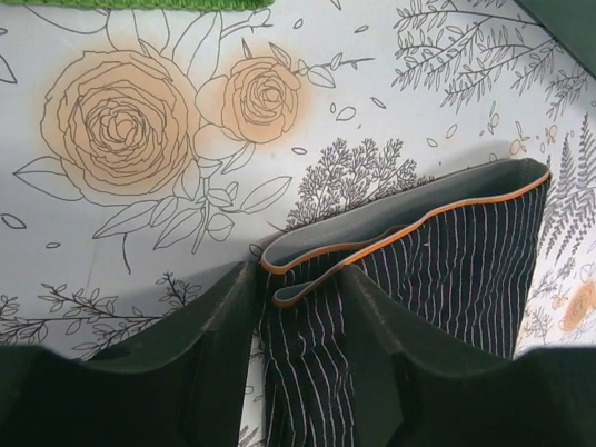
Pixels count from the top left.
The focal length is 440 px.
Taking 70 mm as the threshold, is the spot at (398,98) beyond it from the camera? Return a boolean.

True

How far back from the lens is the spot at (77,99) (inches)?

~4.2 in.

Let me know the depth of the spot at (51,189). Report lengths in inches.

~4.3 in.

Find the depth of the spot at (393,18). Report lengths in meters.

~0.149 m.

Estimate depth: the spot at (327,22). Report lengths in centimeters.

~13.6 cm.

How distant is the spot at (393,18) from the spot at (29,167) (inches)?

~4.8 in.

